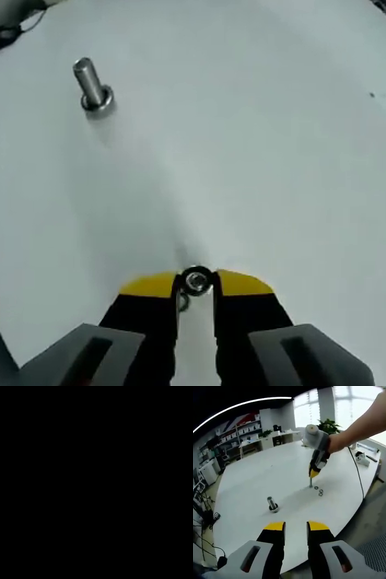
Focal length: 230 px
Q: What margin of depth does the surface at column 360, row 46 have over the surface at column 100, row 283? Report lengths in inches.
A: 4.8
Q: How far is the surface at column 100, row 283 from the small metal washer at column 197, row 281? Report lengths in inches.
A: 4.0
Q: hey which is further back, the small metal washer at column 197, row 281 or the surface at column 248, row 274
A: surface at column 248, row 274
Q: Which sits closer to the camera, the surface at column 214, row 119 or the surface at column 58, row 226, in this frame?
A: surface at column 58, row 226
